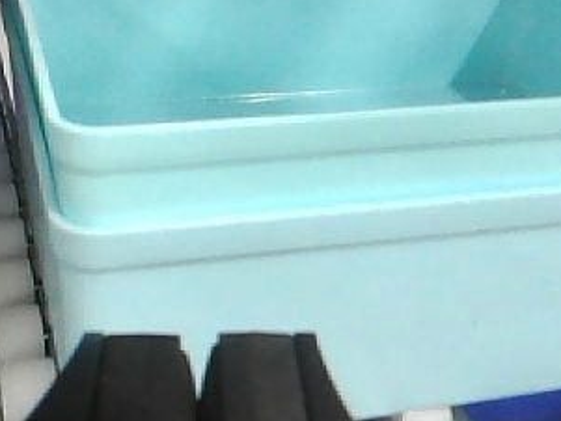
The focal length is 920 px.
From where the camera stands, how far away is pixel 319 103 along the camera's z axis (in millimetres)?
546

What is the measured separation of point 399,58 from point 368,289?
0.26m

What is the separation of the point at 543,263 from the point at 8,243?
246mm

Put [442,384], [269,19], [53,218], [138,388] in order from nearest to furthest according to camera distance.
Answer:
[138,388], [53,218], [442,384], [269,19]

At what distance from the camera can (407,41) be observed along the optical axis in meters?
0.55

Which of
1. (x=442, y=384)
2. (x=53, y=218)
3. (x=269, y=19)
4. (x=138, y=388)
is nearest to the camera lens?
(x=138, y=388)

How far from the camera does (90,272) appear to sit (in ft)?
0.92

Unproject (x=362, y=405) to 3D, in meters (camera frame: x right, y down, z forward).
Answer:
(0.030, 0.073, 0.360)

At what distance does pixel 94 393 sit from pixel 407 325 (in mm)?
251

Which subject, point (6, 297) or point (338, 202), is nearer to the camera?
point (338, 202)

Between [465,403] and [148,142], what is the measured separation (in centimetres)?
20.7

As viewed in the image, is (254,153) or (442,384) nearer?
(254,153)

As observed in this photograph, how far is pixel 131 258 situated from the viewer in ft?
0.92

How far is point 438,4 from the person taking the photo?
1.776 feet

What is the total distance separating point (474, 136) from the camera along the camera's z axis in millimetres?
299

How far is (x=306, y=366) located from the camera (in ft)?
0.35

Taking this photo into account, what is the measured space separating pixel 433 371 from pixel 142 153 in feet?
0.51

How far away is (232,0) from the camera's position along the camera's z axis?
493 millimetres

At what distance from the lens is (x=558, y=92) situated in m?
0.51

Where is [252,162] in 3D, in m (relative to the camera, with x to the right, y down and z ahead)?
(-0.008, -0.014, 0.280)

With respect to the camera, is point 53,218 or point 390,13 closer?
point 53,218

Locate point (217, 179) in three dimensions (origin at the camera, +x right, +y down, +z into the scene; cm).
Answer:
(-1.9, -0.9, 28.0)

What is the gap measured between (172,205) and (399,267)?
3.42 inches
